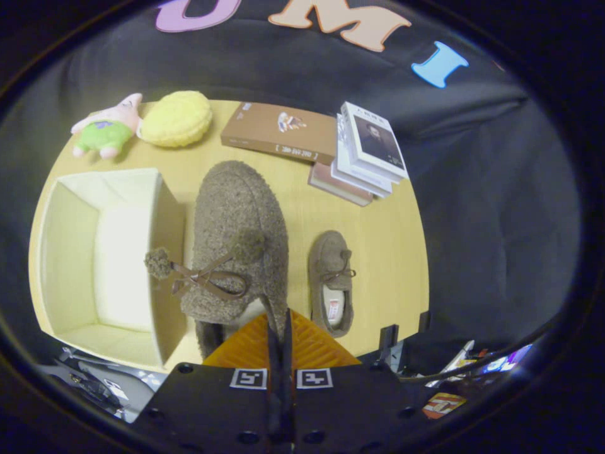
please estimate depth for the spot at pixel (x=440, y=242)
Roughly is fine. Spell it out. ninety centimetres
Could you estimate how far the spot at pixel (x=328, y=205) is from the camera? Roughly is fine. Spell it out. forty-eight centimetres
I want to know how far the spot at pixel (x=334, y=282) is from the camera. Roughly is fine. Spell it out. thirty-four centimetres
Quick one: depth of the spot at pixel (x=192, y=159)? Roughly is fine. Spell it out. forty centimetres
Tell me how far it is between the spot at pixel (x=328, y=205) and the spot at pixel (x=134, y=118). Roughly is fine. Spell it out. fifty-four centimetres
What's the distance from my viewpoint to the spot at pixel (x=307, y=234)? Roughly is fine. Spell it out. forty-four centimetres
